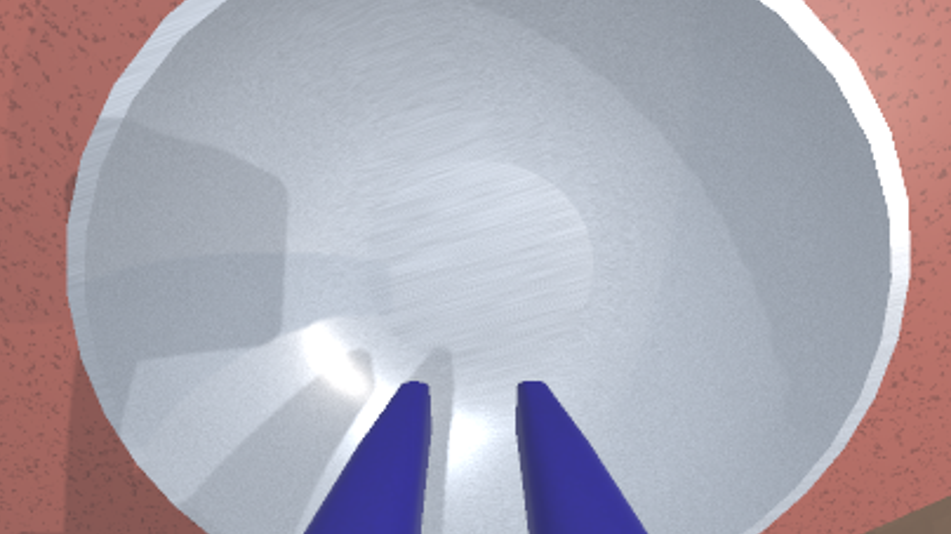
To point right at the bowl at pixel [488, 229], I need to shift 4 mm to the right and 20 mm up.
Moving straight along its axis, the tool tip reaches the level of the bowl at pixel [488, 229] after 48 mm.
